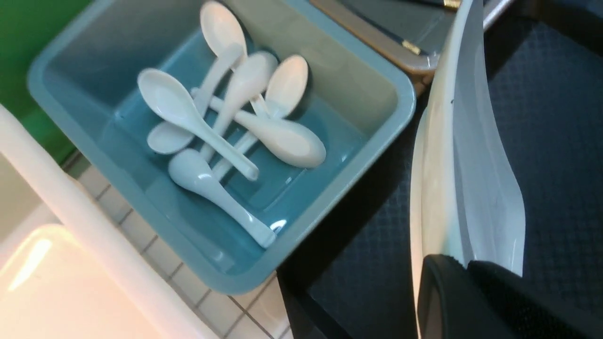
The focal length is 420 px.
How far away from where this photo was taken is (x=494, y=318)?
0.082m

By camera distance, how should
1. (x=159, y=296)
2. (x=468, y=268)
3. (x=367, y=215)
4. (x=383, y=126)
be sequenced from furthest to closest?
(x=367, y=215)
(x=383, y=126)
(x=159, y=296)
(x=468, y=268)

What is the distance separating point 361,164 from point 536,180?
179 millimetres

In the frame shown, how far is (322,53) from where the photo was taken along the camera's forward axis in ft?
1.314

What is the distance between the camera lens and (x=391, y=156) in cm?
41.6

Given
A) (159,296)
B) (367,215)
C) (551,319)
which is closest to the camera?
(551,319)

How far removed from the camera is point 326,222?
0.407 meters

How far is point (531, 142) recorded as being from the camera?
0.400m

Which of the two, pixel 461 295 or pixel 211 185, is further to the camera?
pixel 211 185

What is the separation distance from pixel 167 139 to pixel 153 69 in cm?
7.6

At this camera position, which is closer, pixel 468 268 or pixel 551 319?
pixel 551 319

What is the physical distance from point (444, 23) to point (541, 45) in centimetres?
9.7

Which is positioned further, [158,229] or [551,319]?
[158,229]

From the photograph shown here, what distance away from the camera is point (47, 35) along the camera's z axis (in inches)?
15.59

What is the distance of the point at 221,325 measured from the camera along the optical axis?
1.305 feet

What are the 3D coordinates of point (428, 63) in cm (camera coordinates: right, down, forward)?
(10.4, -9.2, 35.2)

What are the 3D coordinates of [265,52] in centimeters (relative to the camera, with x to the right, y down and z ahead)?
(-4.0, -13.0, 45.2)

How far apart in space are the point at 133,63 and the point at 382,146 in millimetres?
297

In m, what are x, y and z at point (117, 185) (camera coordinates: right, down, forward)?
(-0.154, 0.009, 0.354)

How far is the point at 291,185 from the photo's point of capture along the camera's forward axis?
0.426 m

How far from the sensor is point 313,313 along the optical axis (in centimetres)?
37.2

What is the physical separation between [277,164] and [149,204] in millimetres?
136

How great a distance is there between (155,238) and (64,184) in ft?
0.468
